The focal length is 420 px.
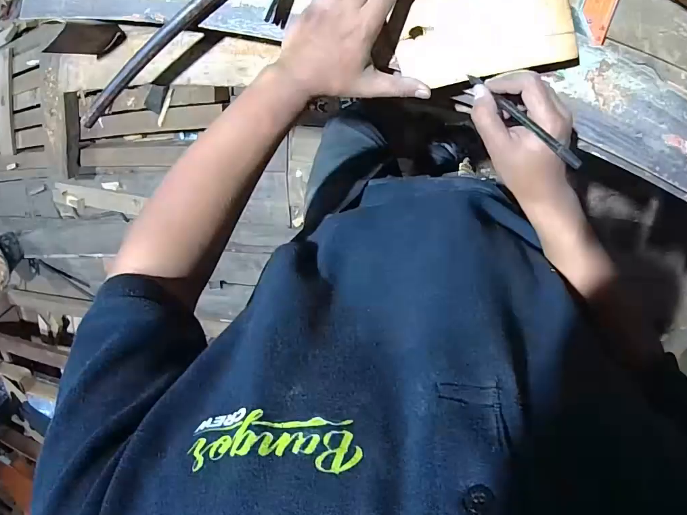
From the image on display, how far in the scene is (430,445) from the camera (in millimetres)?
159

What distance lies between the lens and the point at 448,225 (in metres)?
0.315

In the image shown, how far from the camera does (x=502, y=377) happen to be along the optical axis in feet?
0.626

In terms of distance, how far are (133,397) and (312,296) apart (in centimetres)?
13.3

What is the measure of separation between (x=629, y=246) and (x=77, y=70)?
5.220 ft

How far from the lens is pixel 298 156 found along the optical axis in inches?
52.36

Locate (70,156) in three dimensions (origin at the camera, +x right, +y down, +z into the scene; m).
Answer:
(-1.010, -0.359, 1.248)

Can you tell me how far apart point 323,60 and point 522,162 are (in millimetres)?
195

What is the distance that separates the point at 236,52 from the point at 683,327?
1.794 meters

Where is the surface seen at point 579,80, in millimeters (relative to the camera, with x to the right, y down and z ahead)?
(231, -185, 346)

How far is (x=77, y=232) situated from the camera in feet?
5.031

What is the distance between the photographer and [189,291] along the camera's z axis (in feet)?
1.024

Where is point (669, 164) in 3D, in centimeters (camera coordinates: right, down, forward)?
(36.7, -11.3, 36.2)

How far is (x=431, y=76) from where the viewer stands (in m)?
0.359

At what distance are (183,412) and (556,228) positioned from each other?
12.62 inches

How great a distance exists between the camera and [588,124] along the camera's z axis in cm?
36.7

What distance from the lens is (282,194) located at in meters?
1.386
